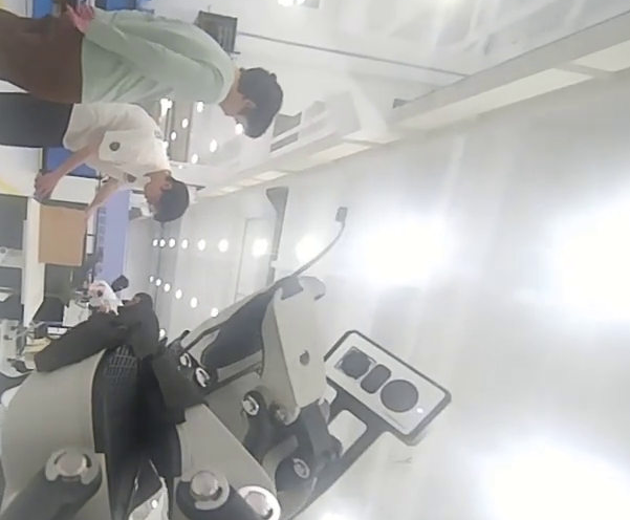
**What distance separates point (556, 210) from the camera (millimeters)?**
4483 mm

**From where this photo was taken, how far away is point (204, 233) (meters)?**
6.813 m

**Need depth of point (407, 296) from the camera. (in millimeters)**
5186 mm

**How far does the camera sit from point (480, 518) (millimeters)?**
4185 mm

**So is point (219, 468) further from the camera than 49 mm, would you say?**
Yes

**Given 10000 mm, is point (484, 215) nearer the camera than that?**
Yes

